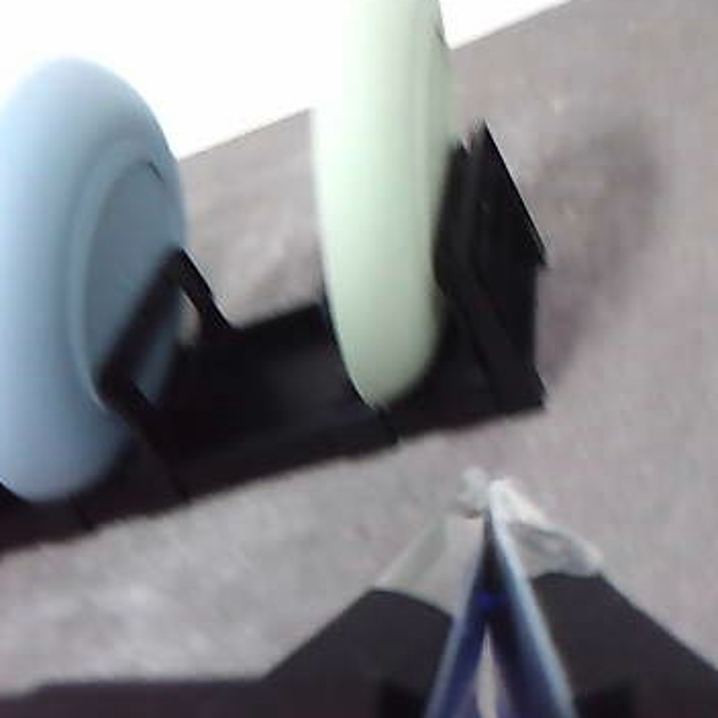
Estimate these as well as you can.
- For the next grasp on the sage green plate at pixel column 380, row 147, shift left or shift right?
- Left
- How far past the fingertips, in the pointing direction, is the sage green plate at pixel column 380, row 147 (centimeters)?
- 18.7 centimeters
